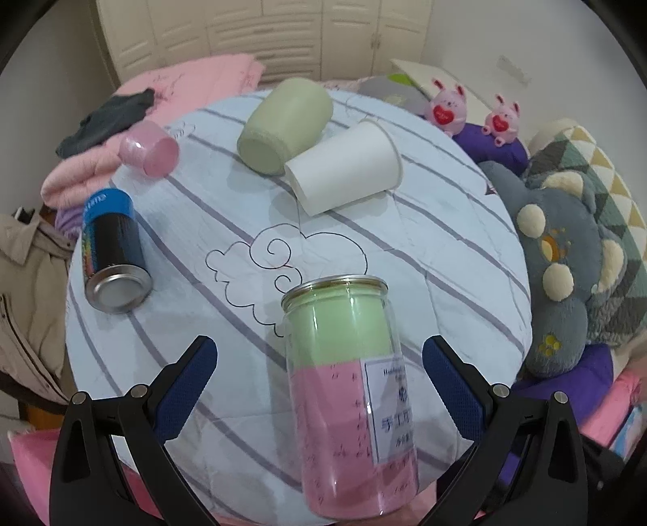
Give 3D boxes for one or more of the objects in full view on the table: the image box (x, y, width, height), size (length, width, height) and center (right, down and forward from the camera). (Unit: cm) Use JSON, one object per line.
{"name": "white paper cup", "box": [285, 119, 118, 97], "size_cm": [9.0, 4.9, 6.6], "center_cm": [1.6, -7.3, 20.3]}

